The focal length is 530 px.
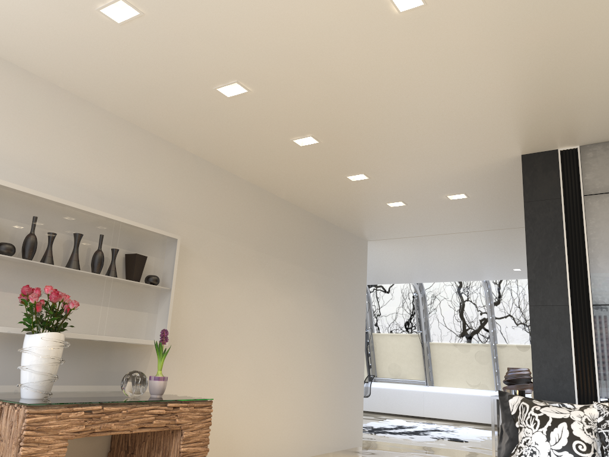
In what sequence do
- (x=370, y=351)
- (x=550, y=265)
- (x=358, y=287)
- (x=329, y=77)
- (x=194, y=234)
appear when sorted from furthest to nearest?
(x=370, y=351) > (x=358, y=287) > (x=194, y=234) > (x=550, y=265) > (x=329, y=77)

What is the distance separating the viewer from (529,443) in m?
3.27

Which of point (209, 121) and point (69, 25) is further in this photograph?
point (209, 121)

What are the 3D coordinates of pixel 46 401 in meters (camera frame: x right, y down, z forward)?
(-1.40, 0.94, 2.86)

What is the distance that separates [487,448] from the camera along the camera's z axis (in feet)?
25.3

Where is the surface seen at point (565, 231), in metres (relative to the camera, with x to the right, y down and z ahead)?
(2.10, 0.02, 4.25)

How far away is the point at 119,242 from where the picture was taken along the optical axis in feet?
13.1

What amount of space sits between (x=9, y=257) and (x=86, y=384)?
1133 millimetres

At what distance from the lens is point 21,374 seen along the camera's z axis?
3002mm

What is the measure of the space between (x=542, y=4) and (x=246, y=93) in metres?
1.98

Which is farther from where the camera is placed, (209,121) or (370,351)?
(370,351)

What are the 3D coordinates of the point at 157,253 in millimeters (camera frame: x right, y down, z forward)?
(-1195, 201, 4298)

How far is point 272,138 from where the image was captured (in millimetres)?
4559

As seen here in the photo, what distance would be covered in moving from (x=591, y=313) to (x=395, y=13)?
2721 mm

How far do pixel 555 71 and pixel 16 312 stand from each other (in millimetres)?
3703

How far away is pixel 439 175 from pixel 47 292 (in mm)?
3615

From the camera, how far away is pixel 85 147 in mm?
4011

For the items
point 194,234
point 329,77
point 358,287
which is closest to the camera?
point 329,77

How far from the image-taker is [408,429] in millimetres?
9635

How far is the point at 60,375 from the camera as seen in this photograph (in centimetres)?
368

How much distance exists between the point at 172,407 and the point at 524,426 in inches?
90.4

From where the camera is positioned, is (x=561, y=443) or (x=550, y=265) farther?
(x=550, y=265)

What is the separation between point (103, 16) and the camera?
3.04 meters
